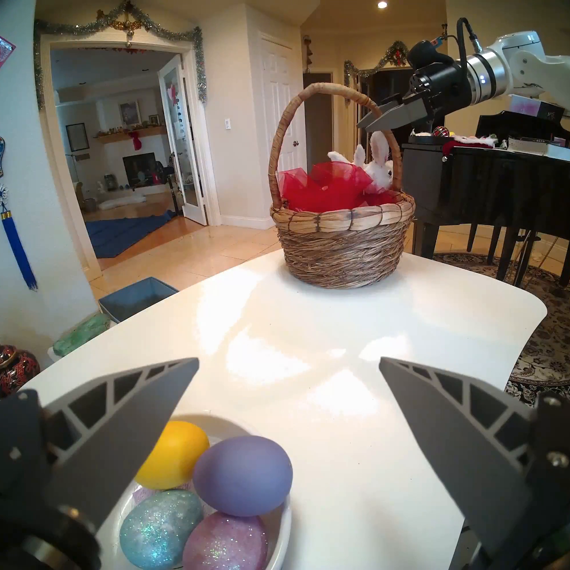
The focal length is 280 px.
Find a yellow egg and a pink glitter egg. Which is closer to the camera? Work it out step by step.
Yellow egg: pixel (175, 454), depth ≈ 15.2 cm
Pink glitter egg: pixel (224, 538), depth ≈ 11.8 cm
Depths: 11.8 < 15.2
Answer: pink glitter egg
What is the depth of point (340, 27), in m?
3.469
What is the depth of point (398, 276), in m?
0.463
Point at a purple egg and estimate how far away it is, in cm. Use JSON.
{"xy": [243, 473], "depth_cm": 12.7}
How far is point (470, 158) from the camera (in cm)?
95.2
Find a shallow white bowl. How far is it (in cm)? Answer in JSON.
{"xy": [281, 529], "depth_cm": 12.7}
